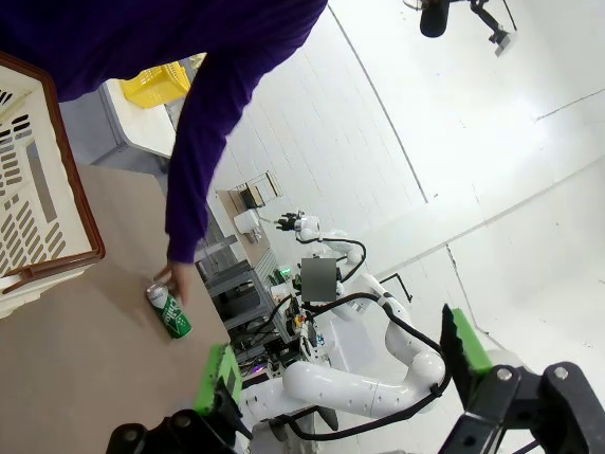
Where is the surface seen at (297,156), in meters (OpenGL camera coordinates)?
(-0.058, 0.839, -4.492)

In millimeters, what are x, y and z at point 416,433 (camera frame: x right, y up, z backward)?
(1174, -2139, -3468)

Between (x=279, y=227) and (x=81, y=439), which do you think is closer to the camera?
(x=81, y=439)

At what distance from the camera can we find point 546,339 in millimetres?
3413

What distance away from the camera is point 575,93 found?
4049 millimetres

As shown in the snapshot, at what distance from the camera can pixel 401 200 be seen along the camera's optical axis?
443.5cm

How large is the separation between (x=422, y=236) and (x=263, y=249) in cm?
211.7

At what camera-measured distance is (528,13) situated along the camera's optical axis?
398.7 centimetres

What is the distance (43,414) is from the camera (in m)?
0.383

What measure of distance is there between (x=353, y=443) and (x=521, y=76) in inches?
194.57

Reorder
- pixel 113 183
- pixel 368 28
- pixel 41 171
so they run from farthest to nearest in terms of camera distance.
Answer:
pixel 368 28
pixel 113 183
pixel 41 171

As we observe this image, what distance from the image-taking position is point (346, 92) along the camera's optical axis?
4.394 meters

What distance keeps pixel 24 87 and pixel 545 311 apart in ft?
16.149

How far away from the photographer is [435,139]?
4.343 m

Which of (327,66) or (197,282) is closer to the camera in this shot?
(197,282)

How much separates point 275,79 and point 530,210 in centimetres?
359.7

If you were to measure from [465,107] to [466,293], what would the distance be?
91.12 inches

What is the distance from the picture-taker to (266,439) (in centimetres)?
327.2

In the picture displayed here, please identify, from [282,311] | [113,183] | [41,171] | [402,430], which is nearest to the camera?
[41,171]

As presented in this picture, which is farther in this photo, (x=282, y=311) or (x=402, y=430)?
(x=402, y=430)

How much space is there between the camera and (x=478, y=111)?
13.967 feet

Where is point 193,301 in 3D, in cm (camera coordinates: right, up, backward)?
(-31.5, -21.1, -105.8)

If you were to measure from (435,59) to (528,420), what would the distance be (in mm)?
4923
